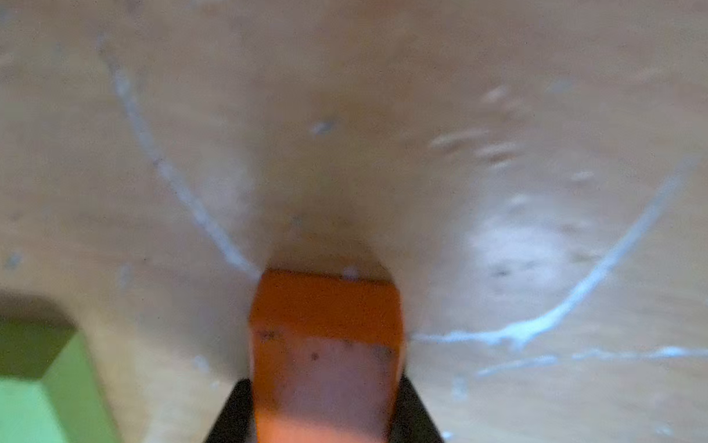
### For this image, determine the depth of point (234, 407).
3.3 in

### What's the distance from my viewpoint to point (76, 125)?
2.6 in

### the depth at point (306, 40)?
2.3 in

